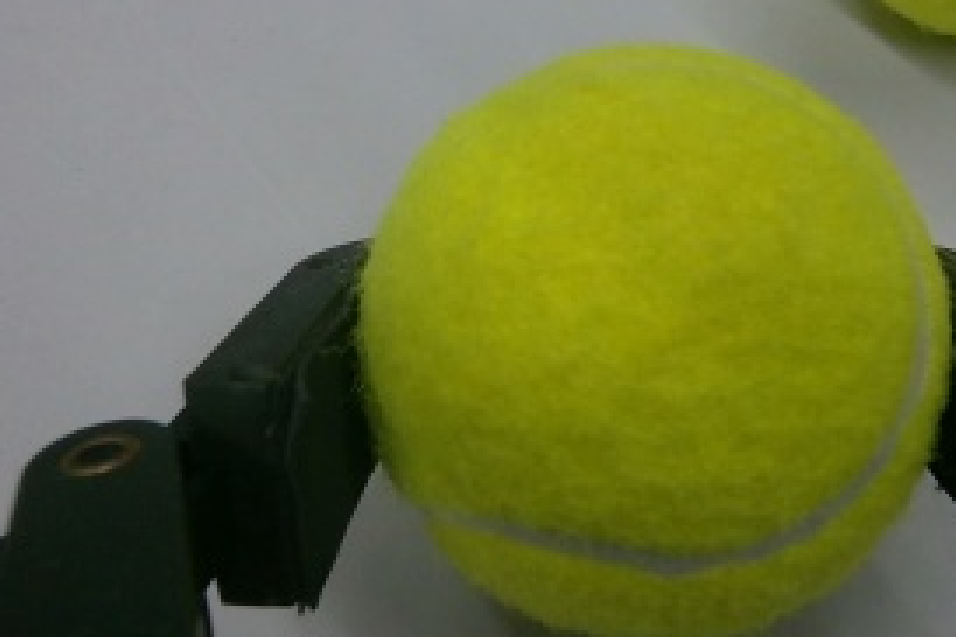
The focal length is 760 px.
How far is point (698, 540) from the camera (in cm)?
6.5
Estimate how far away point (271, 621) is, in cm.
10.4
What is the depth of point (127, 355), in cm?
12.2
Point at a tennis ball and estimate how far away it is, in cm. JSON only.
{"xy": [653, 330], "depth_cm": 6.4}
